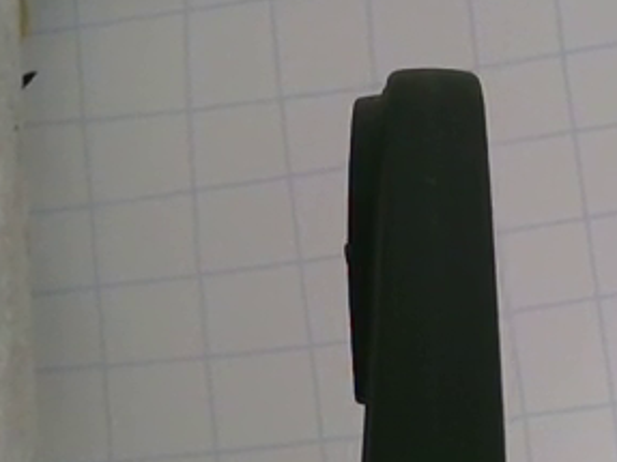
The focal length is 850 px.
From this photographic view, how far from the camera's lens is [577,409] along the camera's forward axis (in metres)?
0.657

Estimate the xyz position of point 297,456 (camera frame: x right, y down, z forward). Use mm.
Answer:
(-7, 183, 686)

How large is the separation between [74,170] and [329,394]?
0.293m

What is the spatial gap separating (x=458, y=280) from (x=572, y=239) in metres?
0.643

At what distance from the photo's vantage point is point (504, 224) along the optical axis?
68.9 centimetres

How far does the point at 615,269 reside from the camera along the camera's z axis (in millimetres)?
669

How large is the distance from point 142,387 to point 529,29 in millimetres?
445

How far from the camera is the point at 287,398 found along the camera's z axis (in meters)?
0.695

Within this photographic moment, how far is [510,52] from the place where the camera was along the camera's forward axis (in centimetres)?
71.0

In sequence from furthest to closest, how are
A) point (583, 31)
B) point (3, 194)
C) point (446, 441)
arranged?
point (583, 31), point (3, 194), point (446, 441)

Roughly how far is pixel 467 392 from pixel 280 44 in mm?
703

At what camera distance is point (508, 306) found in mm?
678

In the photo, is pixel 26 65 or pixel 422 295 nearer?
pixel 422 295

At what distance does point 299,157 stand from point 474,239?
2.154ft

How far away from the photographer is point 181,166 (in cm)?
74.0

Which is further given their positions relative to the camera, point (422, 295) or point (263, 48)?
point (263, 48)

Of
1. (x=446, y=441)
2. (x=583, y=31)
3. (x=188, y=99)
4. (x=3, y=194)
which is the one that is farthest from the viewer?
(x=188, y=99)

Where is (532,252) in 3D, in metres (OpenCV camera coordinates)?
(0.185, 0.018, 0.682)

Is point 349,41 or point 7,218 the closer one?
point 7,218

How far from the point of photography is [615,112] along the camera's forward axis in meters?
0.688

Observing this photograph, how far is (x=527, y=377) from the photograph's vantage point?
66.7cm

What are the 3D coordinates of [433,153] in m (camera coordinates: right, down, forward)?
(0.012, -0.007, 0.078)

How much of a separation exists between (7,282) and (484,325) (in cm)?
61.3
